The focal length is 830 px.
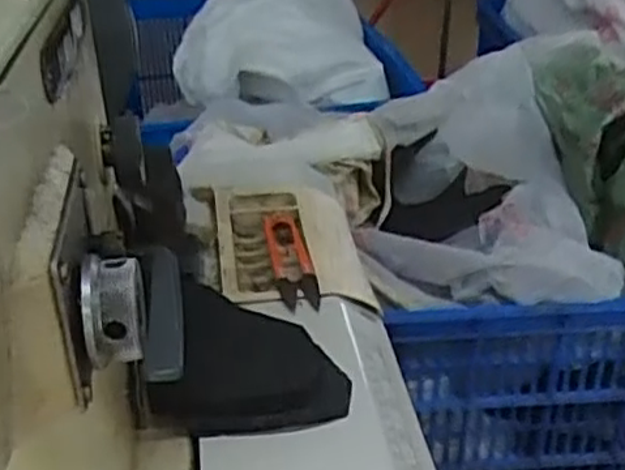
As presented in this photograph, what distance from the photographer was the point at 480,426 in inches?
32.22

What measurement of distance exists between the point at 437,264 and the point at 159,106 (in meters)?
1.013

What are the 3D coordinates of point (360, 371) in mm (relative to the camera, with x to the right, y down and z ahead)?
(27, 77, 466)

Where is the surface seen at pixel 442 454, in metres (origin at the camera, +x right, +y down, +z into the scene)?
(0.133, 0.224, 0.841)

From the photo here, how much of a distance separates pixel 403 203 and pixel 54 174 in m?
0.661

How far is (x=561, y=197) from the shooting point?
83.7 cm

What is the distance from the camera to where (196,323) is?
454mm

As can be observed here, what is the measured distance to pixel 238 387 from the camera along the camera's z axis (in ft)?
1.380

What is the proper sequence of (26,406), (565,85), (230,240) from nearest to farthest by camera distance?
(26,406) → (230,240) → (565,85)

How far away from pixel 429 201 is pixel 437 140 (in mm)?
95

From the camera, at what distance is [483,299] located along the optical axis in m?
0.762

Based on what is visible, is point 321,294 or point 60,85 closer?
point 60,85

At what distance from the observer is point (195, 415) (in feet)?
1.363

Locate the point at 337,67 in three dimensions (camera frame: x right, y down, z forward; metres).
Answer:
(0.042, -0.289, 1.441)

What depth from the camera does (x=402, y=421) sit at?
1.460 feet

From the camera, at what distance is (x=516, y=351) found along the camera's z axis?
76.7 centimetres

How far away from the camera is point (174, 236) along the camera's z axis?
55.3cm

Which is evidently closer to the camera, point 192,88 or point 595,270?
point 595,270

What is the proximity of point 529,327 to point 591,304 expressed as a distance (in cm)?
5.8

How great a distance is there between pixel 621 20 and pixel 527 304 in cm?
89.7

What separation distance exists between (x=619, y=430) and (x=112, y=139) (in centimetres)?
63.5

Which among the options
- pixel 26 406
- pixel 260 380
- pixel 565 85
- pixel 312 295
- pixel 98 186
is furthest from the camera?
pixel 565 85

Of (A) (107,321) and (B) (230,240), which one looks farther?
(B) (230,240)
